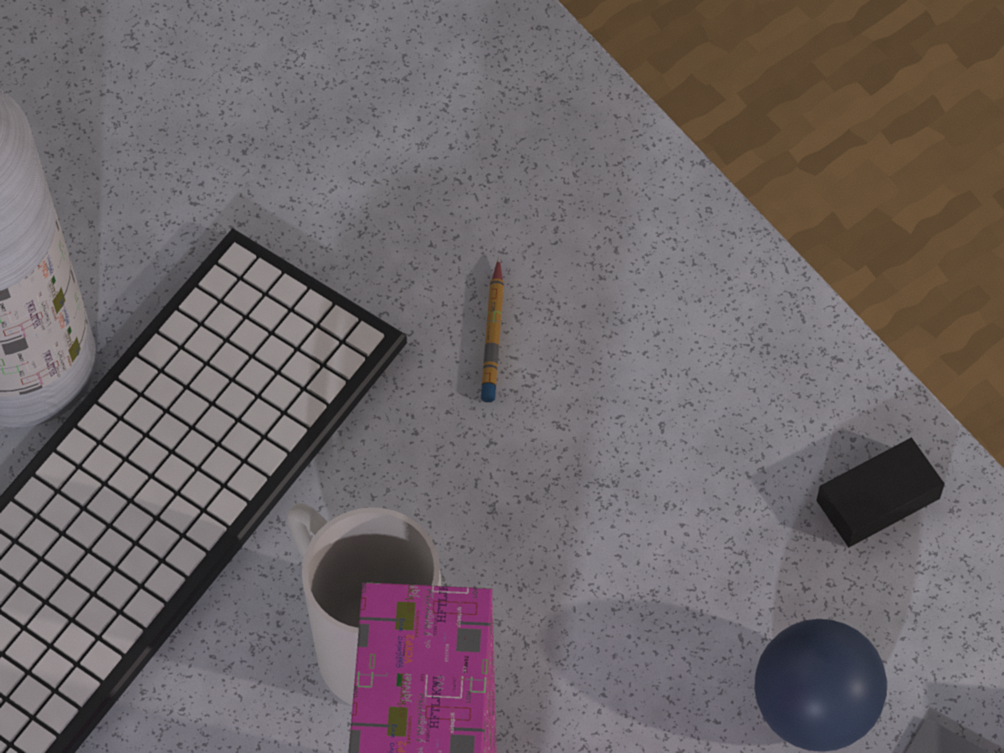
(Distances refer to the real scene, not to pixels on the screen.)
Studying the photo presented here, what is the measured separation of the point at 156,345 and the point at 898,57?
1.179 meters

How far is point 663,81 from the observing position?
2.510 m

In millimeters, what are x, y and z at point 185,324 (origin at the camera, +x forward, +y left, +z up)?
(1546, 187, 31)

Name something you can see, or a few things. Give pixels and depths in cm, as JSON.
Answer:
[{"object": "block", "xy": [880, 492], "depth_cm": 148.7}]

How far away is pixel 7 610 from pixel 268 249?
27.2cm

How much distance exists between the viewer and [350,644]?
1367 millimetres

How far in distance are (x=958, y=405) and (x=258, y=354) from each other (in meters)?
0.980

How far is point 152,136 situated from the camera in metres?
1.628

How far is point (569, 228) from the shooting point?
159.4 cm

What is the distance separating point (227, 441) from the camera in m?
1.509

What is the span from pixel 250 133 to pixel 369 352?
0.600 ft

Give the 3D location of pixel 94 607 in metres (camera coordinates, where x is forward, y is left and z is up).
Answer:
(1.462, 0.228, -0.129)

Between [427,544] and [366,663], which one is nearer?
[366,663]

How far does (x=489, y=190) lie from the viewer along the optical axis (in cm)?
160.8

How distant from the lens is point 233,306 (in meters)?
1.553

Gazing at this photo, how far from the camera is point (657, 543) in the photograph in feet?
4.908

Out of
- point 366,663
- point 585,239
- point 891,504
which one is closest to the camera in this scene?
point 366,663

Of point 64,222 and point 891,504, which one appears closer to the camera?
point 891,504
